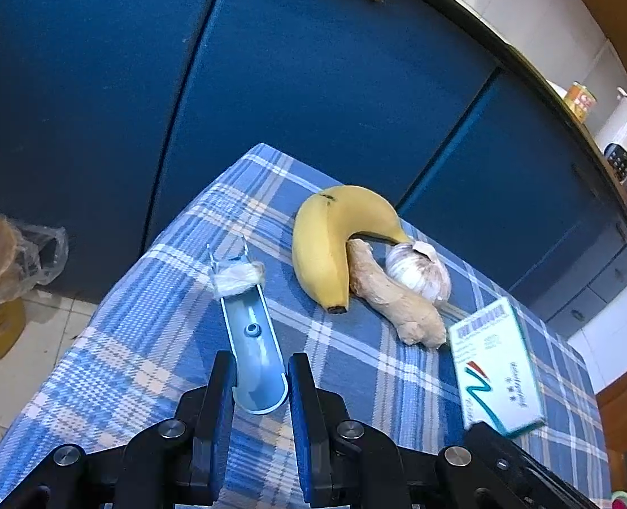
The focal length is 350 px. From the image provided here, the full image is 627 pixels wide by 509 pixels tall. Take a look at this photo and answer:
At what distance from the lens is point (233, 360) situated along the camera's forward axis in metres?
0.108

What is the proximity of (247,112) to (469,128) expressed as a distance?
335mm

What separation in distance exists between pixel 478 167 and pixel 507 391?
461 millimetres

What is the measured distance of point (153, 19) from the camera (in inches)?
12.20

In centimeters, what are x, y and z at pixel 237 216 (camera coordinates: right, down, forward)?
(-5.1, -2.6, 23.0)

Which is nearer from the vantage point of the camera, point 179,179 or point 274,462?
point 274,462

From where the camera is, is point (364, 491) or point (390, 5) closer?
point (364, 491)

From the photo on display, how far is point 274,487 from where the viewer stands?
0.120m

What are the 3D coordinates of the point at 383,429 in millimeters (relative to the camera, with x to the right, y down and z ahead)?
(40, 91, 166)

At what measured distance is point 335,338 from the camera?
0.196 meters

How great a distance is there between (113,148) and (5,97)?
0.649 ft

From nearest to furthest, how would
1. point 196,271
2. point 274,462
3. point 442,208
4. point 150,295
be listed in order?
point 274,462 → point 150,295 → point 196,271 → point 442,208

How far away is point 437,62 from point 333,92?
0.506 ft

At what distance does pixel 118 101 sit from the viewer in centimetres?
37.2

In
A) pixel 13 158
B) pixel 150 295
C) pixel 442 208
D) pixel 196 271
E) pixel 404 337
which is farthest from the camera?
pixel 442 208

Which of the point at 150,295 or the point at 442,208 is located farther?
the point at 442,208

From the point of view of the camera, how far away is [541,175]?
0.559 m

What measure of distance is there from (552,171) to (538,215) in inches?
4.37

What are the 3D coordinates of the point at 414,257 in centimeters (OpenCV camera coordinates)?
(7.3, 0.1, 24.5)

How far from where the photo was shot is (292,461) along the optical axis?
0.433 ft

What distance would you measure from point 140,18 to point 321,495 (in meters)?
0.458

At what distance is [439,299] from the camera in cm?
24.0

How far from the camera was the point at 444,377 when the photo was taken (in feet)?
0.714
